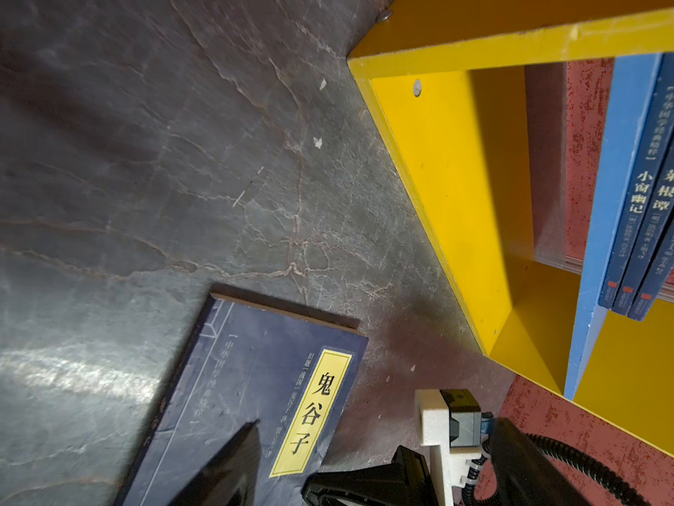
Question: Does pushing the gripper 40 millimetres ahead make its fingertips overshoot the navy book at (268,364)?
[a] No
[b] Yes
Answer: [a] No

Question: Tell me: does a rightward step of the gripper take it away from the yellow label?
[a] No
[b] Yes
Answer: [b] Yes

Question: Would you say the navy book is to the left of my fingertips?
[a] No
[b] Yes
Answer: [b] Yes

